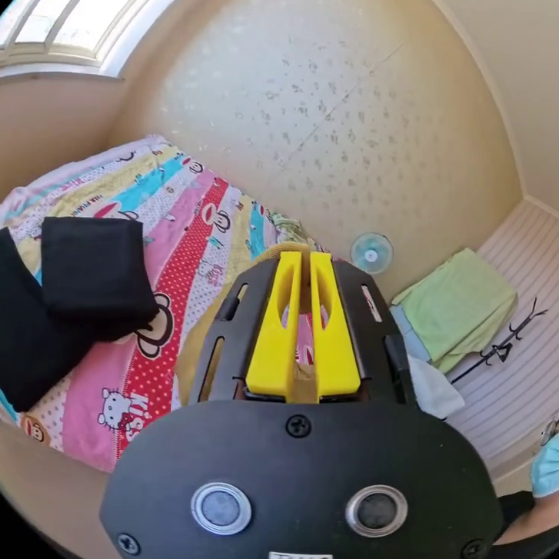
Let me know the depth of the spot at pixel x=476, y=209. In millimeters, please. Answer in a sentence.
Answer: The estimated depth of the spot at pixel x=476, y=209 from the camera is 1756 millimeters.
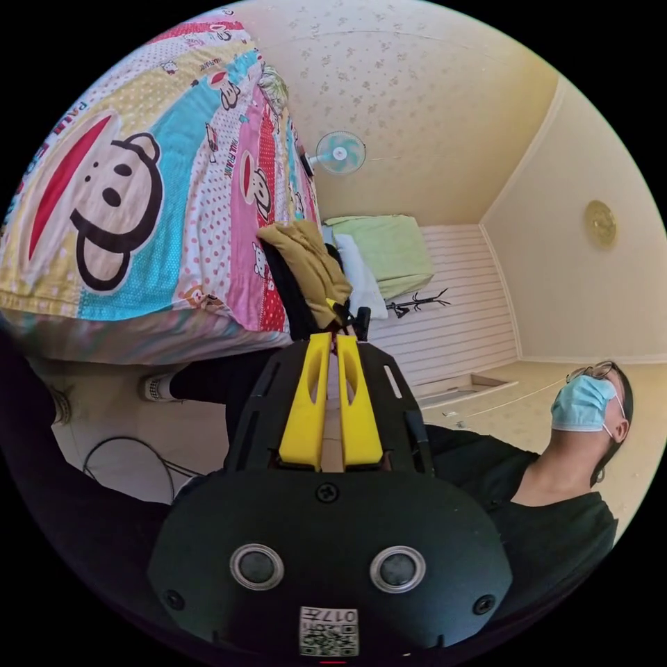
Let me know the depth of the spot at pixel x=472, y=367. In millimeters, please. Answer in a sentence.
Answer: The estimated depth of the spot at pixel x=472, y=367 from the camera is 2442 millimeters.
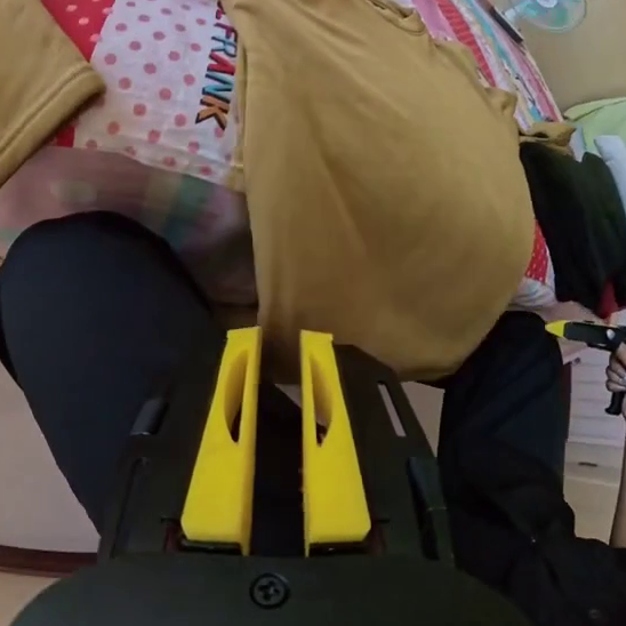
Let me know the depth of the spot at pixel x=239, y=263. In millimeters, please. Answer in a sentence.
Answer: The estimated depth of the spot at pixel x=239, y=263 from the camera is 317 millimeters.
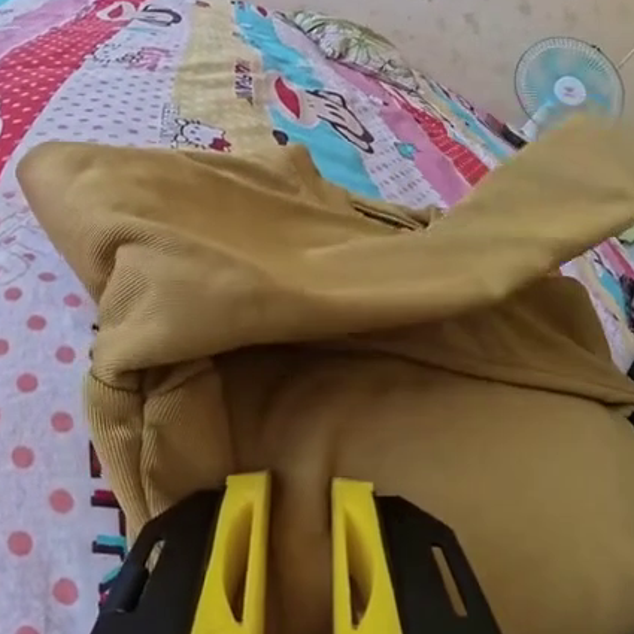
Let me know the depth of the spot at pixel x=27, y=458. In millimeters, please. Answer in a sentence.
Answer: The estimated depth of the spot at pixel x=27, y=458 from the camera is 125 millimeters.
